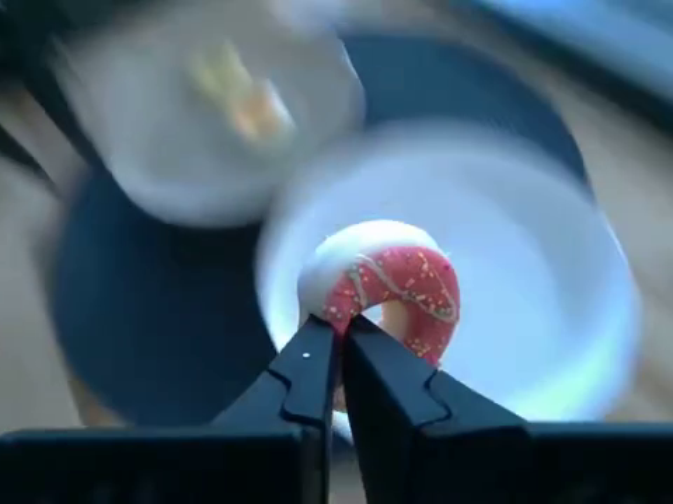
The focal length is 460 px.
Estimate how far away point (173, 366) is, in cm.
27.9
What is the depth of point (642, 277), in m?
0.251
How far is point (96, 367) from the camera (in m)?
0.289
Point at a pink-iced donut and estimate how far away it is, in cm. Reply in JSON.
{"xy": [380, 265], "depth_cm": 10.2}
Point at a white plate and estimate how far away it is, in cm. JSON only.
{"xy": [194, 175], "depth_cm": 34.1}
